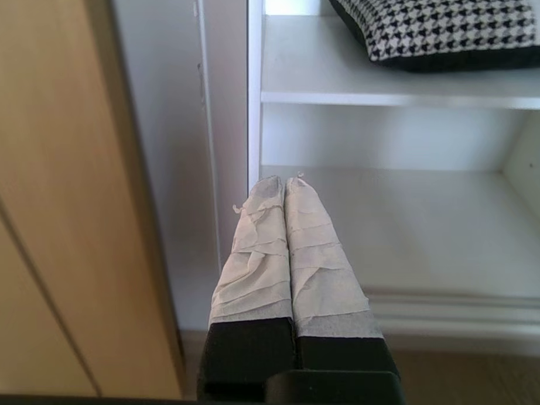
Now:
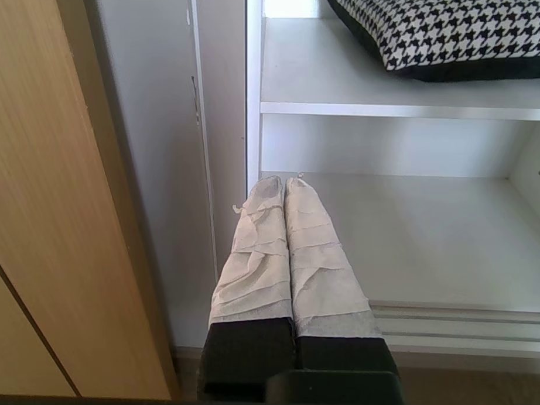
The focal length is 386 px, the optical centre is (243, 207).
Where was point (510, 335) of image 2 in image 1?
[500, 317]
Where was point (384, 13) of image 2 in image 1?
[373, 8]
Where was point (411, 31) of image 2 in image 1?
[395, 24]
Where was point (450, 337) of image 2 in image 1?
[442, 320]
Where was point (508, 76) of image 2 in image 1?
[492, 67]
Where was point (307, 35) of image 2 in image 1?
[306, 31]
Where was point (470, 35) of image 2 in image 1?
[450, 29]
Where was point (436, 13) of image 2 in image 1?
[419, 8]
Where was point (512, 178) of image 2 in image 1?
[505, 171]
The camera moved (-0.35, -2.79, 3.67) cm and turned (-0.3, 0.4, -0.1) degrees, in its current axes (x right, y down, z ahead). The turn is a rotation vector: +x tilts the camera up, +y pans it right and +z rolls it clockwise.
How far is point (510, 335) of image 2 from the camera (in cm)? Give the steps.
In image 1: (500, 317)
Lens distortion: small
Corrected for the turn = (500, 317) rotated by (0.3, -0.4, 0.1) degrees = (496, 315)
Parallax in y = 315 - 335 = -20 px
Pixels from centre = 315 - 207 = 108 px
Depth = (focal length * move down - pixels from centre * move ahead) / parallax = (386 * (-2.79) - 108 * 3.67) / (-20) = (-1076.94 - 396.36) / (-20) = -1473.3 / (-20) = 73.7 cm
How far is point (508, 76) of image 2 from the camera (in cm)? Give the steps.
In image 1: (492, 67)
Lens distortion: small
Corrected for the turn = (492, 67) rotated by (0.3, -0.4, 0.1) degrees = (489, 66)
Parallax in x = 489 - 508 = -19 px
Pixels from centre = 489 - 243 = 246 px
Depth = (focal length * move right - pixels from centre * move ahead) / parallax = (386 * (-0.35) - 246 * 3.67) / (-19) = (-135.1 - 902.82) / (-19) = -1037.92 / (-19) = 54.6 cm
